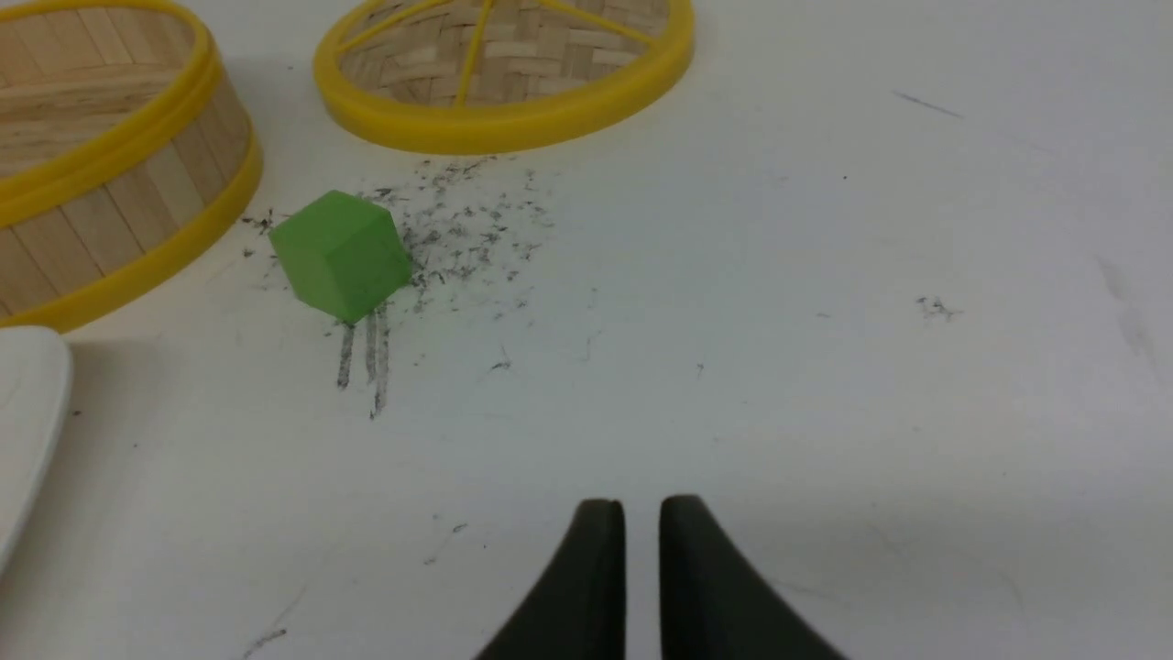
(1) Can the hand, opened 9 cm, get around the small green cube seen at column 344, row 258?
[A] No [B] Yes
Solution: B
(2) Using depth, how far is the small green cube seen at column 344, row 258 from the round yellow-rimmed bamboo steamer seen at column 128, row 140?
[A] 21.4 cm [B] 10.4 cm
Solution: B
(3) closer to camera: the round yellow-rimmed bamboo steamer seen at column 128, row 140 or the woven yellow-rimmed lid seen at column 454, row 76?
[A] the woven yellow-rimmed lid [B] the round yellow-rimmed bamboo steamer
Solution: B
